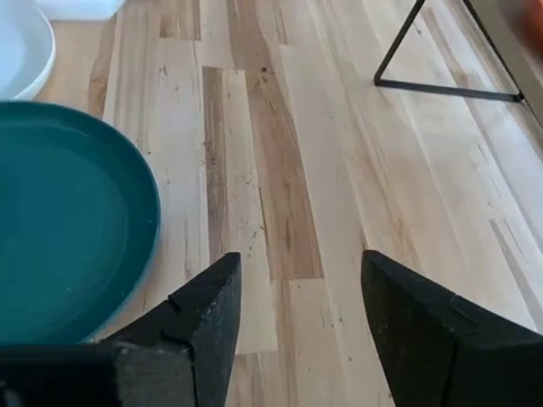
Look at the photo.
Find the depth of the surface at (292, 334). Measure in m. 0.263 m
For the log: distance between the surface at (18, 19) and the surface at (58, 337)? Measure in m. 0.301 m
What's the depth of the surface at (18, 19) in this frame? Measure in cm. 34.0 cm
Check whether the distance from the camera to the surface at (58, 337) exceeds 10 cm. yes
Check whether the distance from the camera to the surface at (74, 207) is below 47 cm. yes
